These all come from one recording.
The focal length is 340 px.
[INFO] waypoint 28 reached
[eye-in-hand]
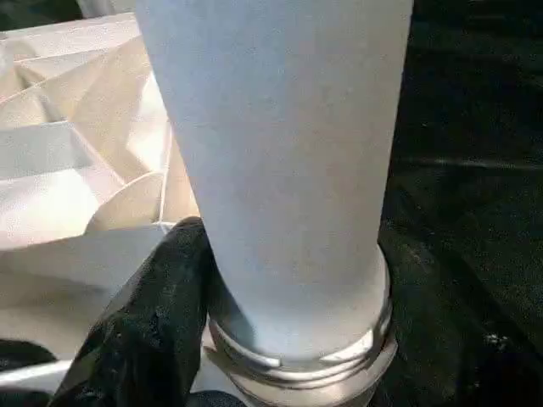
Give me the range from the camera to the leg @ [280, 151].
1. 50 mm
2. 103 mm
1
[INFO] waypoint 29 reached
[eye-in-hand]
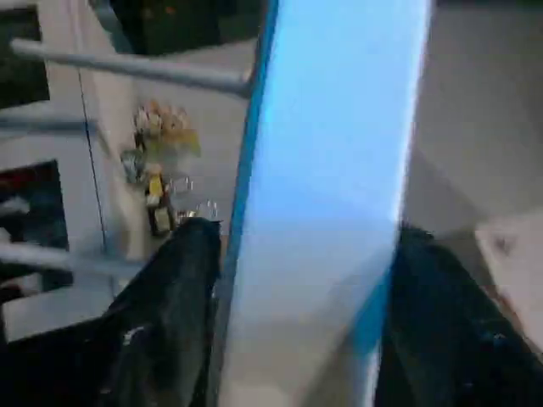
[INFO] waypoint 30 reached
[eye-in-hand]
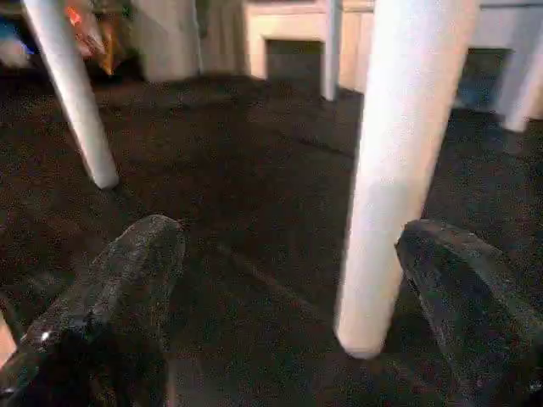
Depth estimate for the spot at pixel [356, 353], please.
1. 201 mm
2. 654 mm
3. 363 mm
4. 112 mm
1
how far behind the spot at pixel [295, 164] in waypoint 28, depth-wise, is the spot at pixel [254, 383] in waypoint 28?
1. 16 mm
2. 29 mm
2
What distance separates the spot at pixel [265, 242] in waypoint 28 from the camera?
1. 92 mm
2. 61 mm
2
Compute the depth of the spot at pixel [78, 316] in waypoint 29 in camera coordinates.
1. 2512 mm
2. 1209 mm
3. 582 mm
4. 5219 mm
3
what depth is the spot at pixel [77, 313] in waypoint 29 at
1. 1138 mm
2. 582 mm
2
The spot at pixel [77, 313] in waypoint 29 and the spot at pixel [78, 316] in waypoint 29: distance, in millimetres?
6 mm
